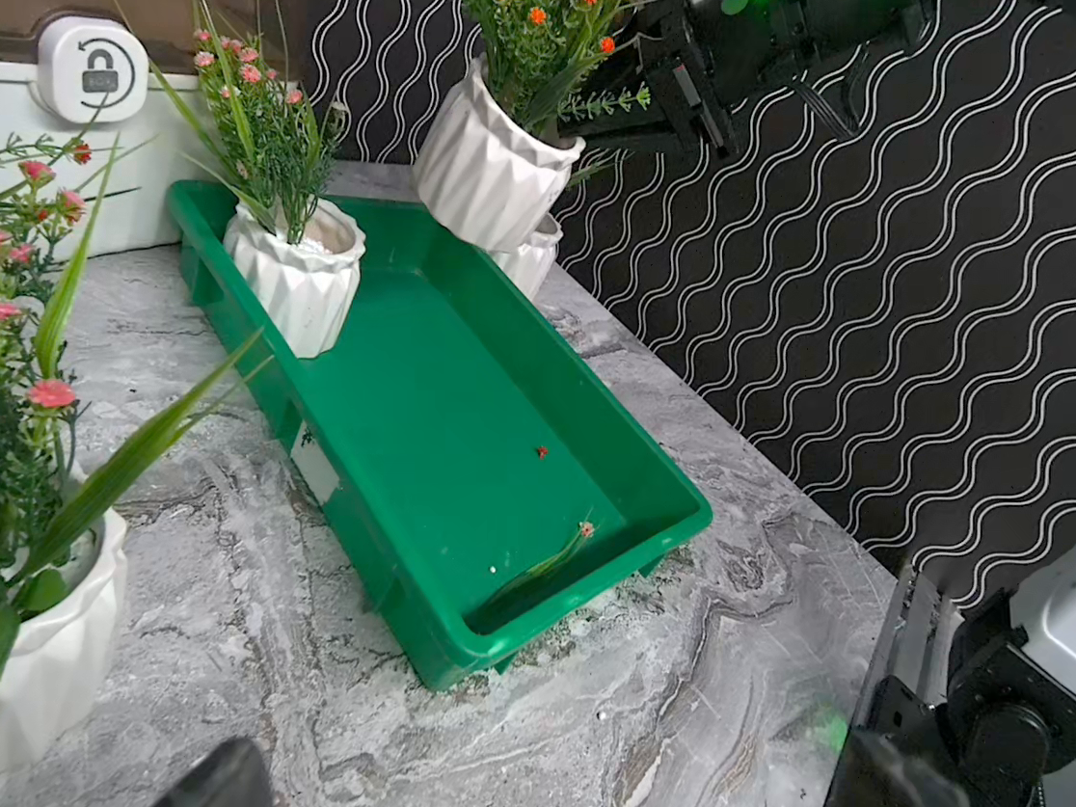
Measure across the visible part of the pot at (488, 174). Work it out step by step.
Real span ≈ 7.4 cm
Edges: (442, 222), (519, 127)
Apparent span = √((519 − 442)² + (222 − 127)²) = 122 px
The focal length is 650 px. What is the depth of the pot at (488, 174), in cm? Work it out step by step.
Depth = focal length × real span / apparent span = 650 × 7.4 / 122 = 39.4 cm
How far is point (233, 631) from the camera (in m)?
0.314
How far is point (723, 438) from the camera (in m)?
0.699
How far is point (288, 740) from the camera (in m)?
0.292
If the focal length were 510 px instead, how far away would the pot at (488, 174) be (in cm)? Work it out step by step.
Depth = focal length × real span / apparent span = 510 × 7.4 / 122 = 30.9 cm
